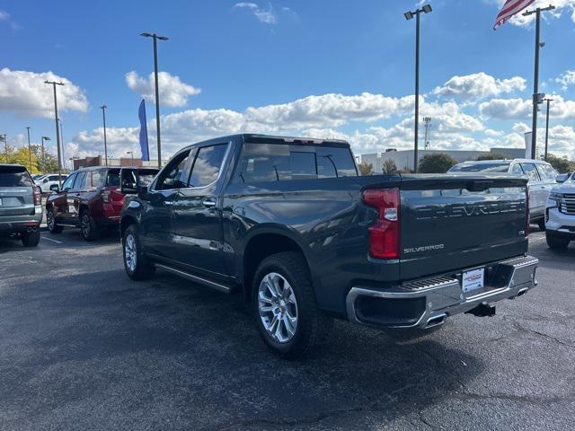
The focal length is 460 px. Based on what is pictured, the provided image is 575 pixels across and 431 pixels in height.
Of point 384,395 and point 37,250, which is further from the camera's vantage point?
point 37,250

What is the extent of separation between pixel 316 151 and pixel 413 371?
2657mm

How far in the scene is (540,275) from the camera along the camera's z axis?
7.02 m

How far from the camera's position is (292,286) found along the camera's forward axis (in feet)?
12.2

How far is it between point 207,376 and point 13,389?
143 cm

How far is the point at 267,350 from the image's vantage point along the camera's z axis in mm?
4152

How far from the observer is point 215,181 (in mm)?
4840

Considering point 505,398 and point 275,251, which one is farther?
point 275,251

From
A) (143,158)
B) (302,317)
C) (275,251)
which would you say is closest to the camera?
(302,317)

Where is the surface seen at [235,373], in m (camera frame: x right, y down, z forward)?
(-0.41, 1.25, 3.68)

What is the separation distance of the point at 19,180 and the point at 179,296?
6.19 m

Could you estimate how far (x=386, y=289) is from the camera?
10.2 feet

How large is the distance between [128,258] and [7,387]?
365 cm

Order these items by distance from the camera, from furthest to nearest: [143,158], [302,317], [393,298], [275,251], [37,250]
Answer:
[143,158], [37,250], [275,251], [302,317], [393,298]

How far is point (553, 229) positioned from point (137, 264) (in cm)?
744

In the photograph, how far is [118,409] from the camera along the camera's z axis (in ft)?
10.3

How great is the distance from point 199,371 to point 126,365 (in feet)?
2.15

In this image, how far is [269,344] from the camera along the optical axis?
13.2ft

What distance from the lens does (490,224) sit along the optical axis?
12.5 feet

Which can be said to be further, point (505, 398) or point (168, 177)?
point (168, 177)

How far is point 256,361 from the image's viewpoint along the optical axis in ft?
12.9

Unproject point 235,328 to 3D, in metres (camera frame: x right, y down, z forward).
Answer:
(-0.53, 1.16, 4.77)

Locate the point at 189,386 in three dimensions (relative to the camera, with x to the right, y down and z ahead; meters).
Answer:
(-0.73, 1.28, 3.46)
